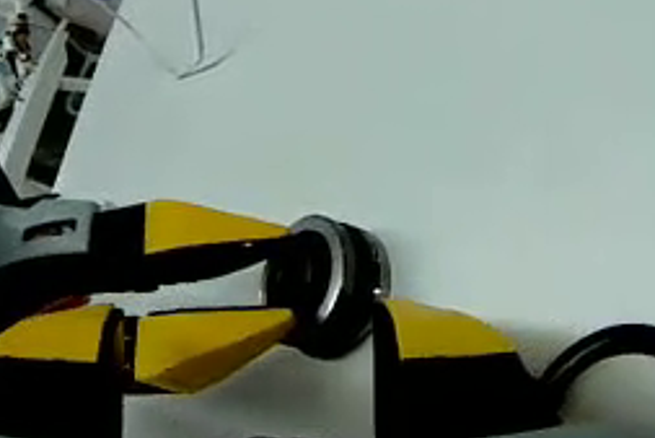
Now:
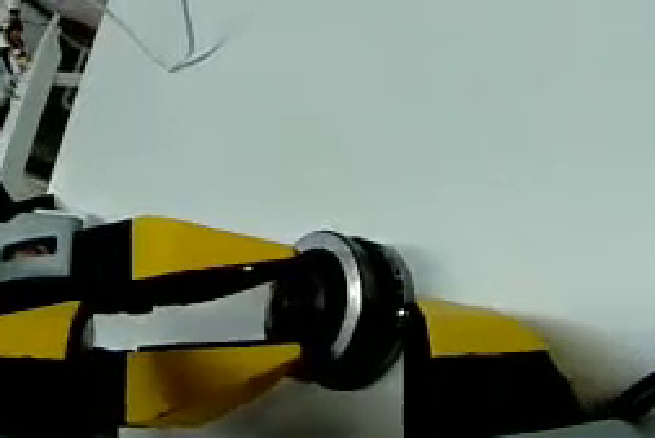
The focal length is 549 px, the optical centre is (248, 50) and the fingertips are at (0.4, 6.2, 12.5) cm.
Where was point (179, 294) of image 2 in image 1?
[184, 272]
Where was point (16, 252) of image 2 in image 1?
[37, 233]
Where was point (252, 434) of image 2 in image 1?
[244, 397]
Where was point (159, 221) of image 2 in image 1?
[170, 204]
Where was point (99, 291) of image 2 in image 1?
[114, 270]
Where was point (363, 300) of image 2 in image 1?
[345, 275]
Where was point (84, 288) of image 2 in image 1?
[101, 268]
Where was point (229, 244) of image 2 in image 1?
[232, 224]
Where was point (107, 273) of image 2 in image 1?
[121, 252]
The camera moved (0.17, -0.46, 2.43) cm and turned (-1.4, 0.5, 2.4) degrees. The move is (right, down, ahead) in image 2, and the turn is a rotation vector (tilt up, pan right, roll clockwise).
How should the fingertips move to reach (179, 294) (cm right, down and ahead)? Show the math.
Match in image 1: (184, 272)
Lens distortion: too large to triangulate
Estimated depth ≈ 14.4 cm
Right of the camera ≈ -1.9 cm
Down from the camera ≈ 6.9 cm
Offset = (right, down, depth) − fingertips = (-1.9, 6.9, 14.4) − (0.4, 6.2, 12.5) = (-2.3, 0.7, 1.9) cm
Between the fingers? no
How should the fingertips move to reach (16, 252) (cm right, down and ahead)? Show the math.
Match in image 1: (37, 233)
Lens distortion: too large to triangulate
Estimated depth ≈ 16.3 cm
Right of the camera ≈ -7.7 cm
Down from the camera ≈ 6.8 cm
Offset = (right, down, depth) − fingertips = (-7.7, 6.8, 16.3) − (0.4, 6.2, 12.5) = (-8.1, 0.6, 3.8) cm
Between the fingers? no
